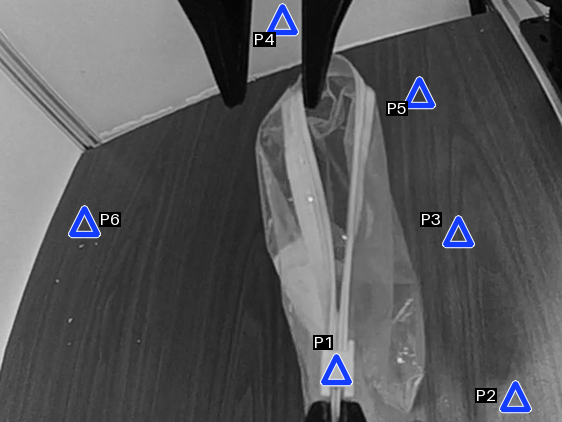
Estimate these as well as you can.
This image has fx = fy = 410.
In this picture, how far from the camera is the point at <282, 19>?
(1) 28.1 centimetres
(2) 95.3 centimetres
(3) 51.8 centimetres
(3) 51.8 centimetres
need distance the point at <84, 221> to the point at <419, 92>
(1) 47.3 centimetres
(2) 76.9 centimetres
(1) 47.3 centimetres
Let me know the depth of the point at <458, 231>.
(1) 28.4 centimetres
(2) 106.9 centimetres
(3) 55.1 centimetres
(1) 28.4 centimetres
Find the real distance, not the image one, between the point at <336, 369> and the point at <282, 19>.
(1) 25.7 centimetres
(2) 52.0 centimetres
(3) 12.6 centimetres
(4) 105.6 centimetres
(2) 52.0 centimetres
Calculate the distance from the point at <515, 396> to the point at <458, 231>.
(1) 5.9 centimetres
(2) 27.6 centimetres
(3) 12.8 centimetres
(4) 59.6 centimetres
(3) 12.8 centimetres
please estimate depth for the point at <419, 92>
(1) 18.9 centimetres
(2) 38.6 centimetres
(2) 38.6 centimetres
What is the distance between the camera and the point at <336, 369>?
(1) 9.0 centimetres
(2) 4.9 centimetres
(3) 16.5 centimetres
(1) 9.0 centimetres
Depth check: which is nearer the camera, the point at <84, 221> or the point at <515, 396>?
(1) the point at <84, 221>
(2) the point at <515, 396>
(2) the point at <515, 396>
